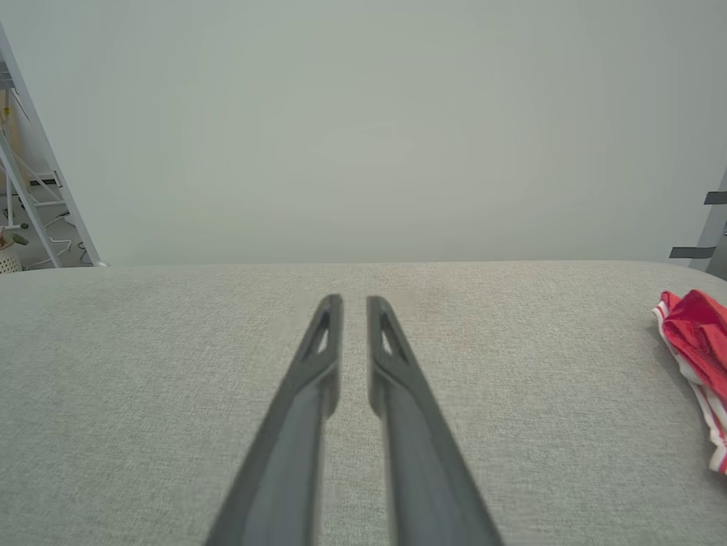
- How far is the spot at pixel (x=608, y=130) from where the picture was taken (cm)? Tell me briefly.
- Looks like 54.8 centimeters.
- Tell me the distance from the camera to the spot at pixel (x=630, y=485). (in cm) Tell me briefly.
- 21.2 centimeters or so.
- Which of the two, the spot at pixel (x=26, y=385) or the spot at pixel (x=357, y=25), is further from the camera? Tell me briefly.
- The spot at pixel (x=357, y=25) is farther.
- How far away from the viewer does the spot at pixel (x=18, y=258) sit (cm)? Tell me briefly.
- Somewhere near 135.6 centimeters.
